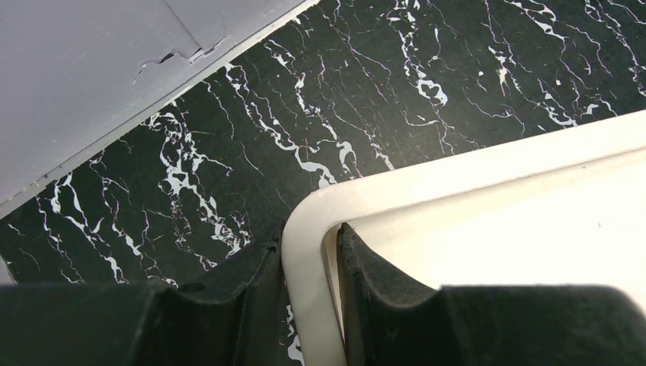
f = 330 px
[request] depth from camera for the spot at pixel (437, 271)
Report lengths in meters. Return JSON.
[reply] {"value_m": 0.149}
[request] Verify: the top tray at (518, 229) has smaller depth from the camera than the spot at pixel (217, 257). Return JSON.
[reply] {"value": true}
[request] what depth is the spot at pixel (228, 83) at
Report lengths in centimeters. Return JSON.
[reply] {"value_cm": 41.7}
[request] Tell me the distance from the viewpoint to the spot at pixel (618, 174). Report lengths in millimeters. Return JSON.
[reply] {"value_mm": 153}
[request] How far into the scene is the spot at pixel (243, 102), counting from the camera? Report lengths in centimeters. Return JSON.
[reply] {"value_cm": 41.4}
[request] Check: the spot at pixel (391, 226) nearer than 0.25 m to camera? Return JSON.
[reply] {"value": true}
